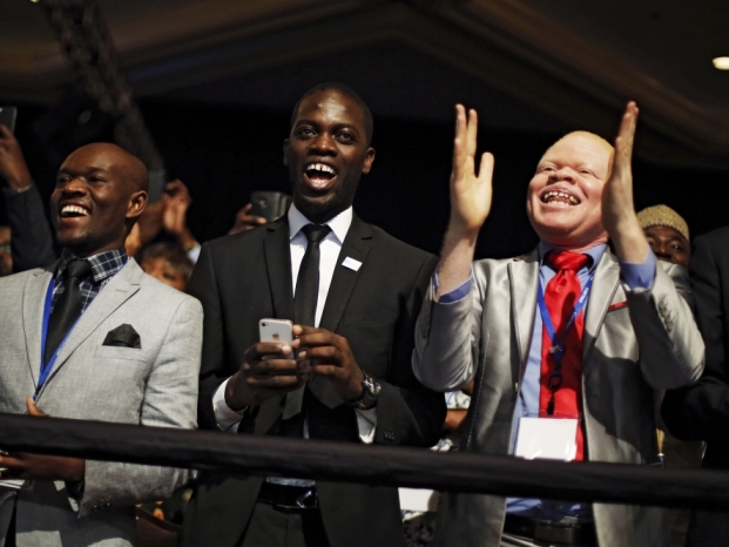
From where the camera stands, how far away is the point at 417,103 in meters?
7.29

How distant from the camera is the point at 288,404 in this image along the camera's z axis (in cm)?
212

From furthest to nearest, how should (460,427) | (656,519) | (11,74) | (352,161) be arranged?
(11,74) > (460,427) > (352,161) > (656,519)

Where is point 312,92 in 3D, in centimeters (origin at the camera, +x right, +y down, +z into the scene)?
(-12, -41, 242)

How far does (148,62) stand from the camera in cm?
683

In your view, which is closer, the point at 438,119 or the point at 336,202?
the point at 336,202

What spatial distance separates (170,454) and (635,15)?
17.3 feet

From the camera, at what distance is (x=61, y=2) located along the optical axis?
18.1ft

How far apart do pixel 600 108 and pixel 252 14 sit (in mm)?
2319

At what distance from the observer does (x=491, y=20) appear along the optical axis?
6.11 m

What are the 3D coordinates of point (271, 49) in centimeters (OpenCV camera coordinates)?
(-58, -141, 677)

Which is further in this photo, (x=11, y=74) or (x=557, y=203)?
(x=11, y=74)

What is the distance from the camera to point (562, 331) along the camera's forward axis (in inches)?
82.7

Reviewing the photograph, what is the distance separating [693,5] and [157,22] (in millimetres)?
3160

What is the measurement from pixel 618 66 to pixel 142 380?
5.28m

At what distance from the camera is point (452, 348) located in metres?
1.98

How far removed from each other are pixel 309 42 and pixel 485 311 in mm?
4816

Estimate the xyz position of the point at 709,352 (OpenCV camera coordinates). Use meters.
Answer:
(0.64, 0.15, 2.01)

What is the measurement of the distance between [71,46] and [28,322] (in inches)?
152

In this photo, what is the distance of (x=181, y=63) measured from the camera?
6.92 metres

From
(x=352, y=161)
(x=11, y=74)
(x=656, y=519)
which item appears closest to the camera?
(x=656, y=519)

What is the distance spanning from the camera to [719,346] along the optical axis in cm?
202

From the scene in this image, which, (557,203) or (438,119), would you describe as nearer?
(557,203)
